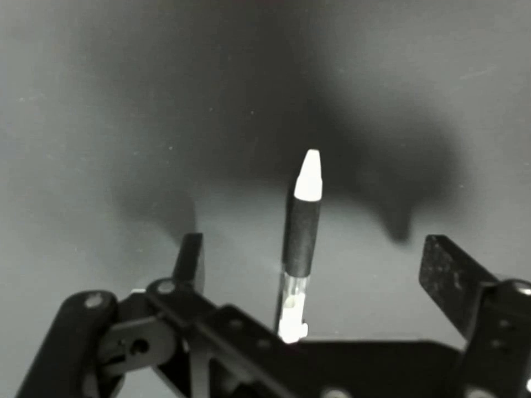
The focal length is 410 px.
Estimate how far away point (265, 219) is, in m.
0.173
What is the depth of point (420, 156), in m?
0.166
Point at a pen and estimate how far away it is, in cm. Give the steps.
Position in the image: (302, 237)
Opposite edges: (282, 244), (315, 247)
Size in pixels = sqrt((315 - 282)^2 + (247 - 244)^2) = 33 px
Physical size ≈ 1.4 cm
Depth = focal length * physical size / size in pixels = 410 * 1.4 / 33 = 17.4 cm
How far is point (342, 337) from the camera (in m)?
0.200
